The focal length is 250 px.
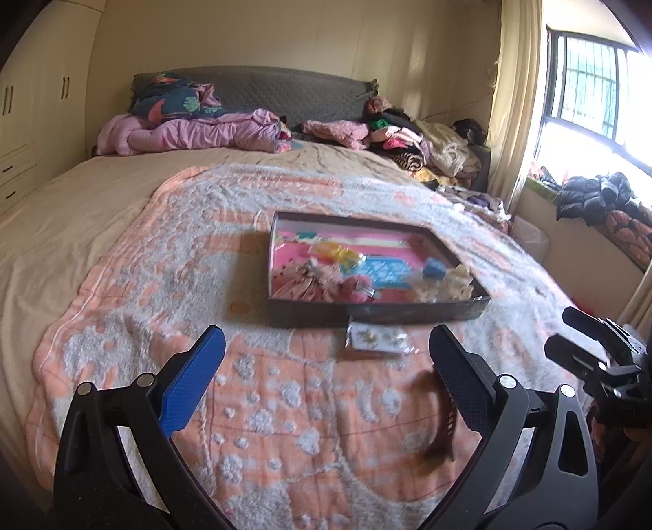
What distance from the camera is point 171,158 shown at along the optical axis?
904mm

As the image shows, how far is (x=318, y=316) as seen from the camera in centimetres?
25.3

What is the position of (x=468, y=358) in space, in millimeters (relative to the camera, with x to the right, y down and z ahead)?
(52, 36, 76)

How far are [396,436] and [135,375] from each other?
0.787ft

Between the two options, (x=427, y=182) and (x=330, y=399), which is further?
(x=427, y=182)

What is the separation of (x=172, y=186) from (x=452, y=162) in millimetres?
1747

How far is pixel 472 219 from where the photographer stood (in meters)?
0.74

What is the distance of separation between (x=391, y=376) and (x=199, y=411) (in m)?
0.18

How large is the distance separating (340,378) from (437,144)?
1886 millimetres

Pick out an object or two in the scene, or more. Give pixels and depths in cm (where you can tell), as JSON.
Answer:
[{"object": "dark shallow box", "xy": [369, 312], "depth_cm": 26.1}, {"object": "window", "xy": [591, 102]}]

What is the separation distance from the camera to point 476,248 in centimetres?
53.7

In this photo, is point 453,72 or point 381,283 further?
point 453,72

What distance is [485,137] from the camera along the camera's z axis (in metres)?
1.65

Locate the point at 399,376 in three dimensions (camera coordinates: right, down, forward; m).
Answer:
(0.073, 0.116, 0.222)

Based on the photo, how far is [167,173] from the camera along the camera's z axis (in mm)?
704

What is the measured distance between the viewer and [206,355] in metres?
0.09

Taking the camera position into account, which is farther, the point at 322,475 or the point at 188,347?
the point at 188,347

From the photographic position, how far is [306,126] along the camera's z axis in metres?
1.72
